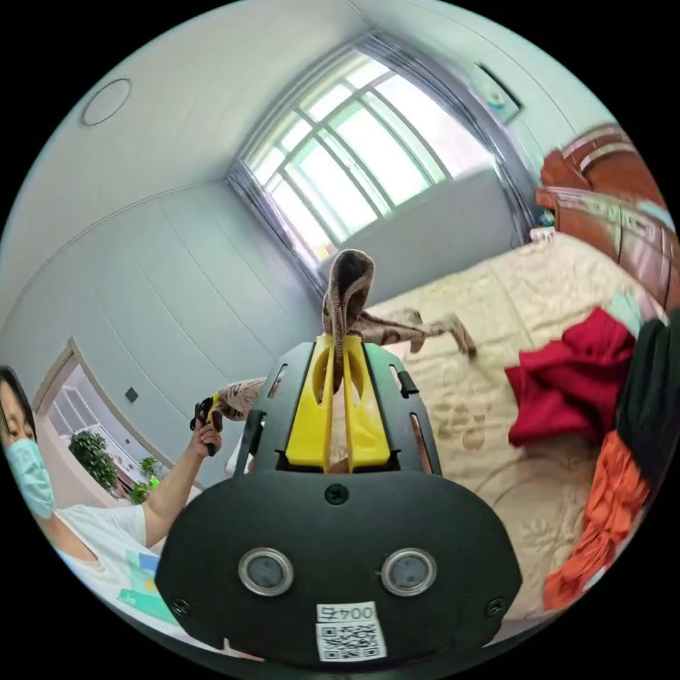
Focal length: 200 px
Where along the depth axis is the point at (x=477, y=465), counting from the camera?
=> Roughly 0.45 metres.
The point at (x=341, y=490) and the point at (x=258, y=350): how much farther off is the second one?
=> Roughly 2.49 metres.
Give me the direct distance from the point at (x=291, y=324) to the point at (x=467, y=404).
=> Roughly 2.72 metres.
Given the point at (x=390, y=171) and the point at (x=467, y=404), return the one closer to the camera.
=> The point at (x=467, y=404).
